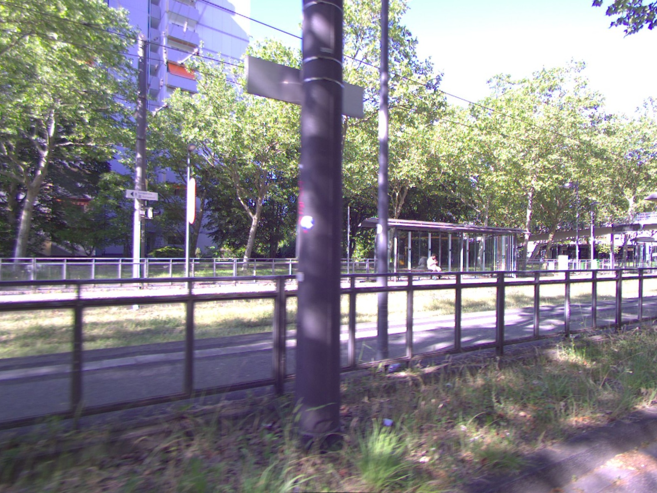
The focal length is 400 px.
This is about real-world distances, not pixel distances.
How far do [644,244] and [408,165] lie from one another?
1971 cm

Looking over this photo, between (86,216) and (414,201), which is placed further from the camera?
(414,201)

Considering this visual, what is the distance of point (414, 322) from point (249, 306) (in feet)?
16.4

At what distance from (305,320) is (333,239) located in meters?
5.79

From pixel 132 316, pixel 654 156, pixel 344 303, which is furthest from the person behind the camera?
pixel 654 156

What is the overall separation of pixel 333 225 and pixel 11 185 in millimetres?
34877

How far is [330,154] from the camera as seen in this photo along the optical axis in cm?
278

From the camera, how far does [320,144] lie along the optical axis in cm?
271

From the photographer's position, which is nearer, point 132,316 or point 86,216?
point 132,316

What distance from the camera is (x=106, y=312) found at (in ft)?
29.7

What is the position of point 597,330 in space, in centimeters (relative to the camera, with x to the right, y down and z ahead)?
(372, 112, 550)

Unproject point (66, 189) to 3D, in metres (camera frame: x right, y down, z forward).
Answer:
(-22.49, -4.73, 35.24)

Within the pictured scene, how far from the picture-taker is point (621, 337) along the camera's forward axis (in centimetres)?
552

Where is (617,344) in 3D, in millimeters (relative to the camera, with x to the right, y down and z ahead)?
(3746, 1217, 5159)

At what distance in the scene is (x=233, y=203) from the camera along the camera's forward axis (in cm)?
3224

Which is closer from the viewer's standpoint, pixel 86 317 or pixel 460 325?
pixel 460 325

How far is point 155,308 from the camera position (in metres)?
9.76

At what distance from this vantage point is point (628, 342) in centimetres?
527

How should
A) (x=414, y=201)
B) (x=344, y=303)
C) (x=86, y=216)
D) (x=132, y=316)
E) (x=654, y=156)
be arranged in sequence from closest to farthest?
1. (x=344, y=303)
2. (x=132, y=316)
3. (x=654, y=156)
4. (x=86, y=216)
5. (x=414, y=201)

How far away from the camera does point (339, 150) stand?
9.31 ft

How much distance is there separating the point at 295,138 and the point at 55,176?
34875 millimetres

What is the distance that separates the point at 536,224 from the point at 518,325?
5729 centimetres

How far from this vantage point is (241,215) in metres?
33.9
